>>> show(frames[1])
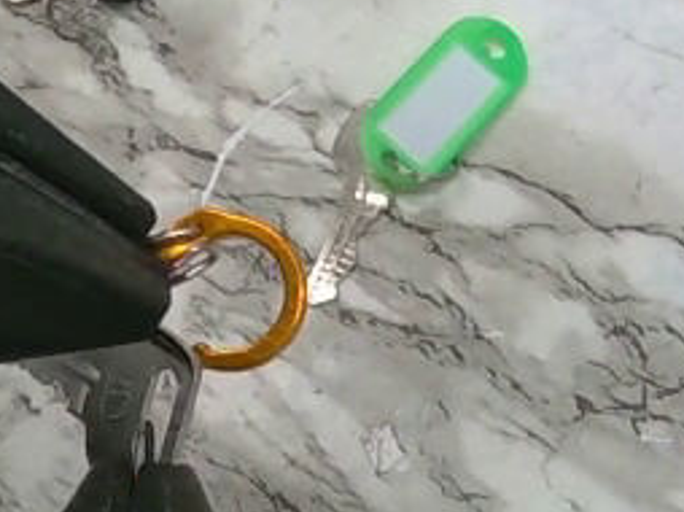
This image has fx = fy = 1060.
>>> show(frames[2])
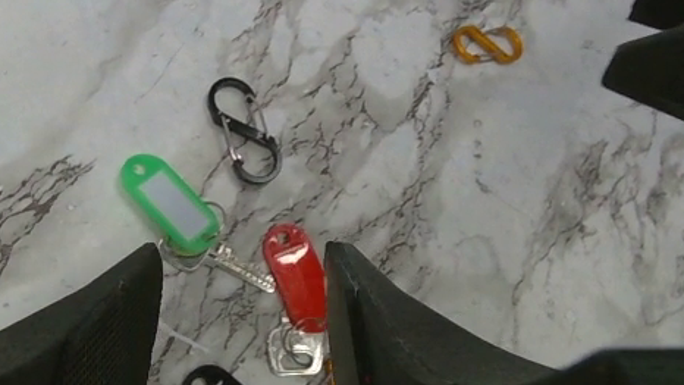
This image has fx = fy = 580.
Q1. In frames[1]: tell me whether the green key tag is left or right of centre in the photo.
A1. Right.

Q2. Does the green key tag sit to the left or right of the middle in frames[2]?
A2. Left.

